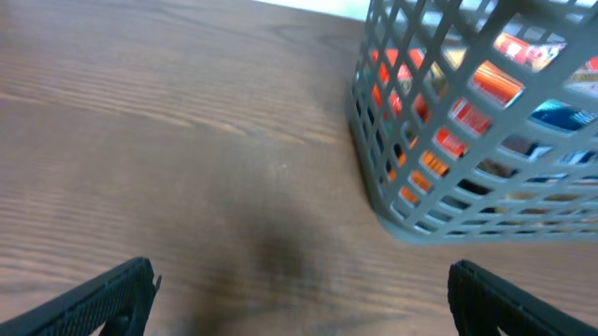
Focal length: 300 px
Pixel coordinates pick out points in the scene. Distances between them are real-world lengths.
Please give distance of the point at 397,270 from the point at 12,83. Reply in plain English.
Answer: Straight line: 18.4 inches.
Find the depth of the point at 46,126. Reply in plain English.
Answer: Roughly 12.4 inches from the viewpoint.
What is the distance between the camera and the point at 12,83? Reply in plain English.
Answer: The camera is 13.6 inches from the point at 12,83.
how far away is the point at 575,186 from the point at 414,172
Reply in plain English.
Answer: Around 4.4 inches, point to point.
which is nearer, the point at 397,270 or the point at 575,186
Reply in plain English.
Answer: It looks like the point at 575,186 is nearer.
